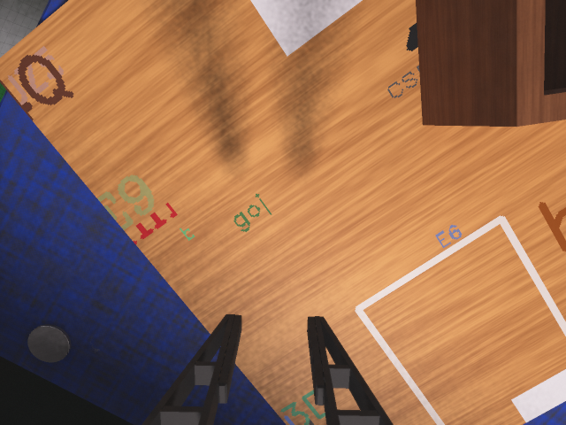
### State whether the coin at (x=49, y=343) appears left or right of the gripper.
left

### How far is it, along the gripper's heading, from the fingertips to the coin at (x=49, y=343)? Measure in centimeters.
5.0 centimeters

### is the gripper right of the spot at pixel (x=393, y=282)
no

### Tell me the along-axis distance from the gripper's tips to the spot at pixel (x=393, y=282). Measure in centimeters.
5.3 centimeters

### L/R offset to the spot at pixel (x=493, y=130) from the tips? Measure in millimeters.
96 millimeters right

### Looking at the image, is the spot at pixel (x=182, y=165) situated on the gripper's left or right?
left

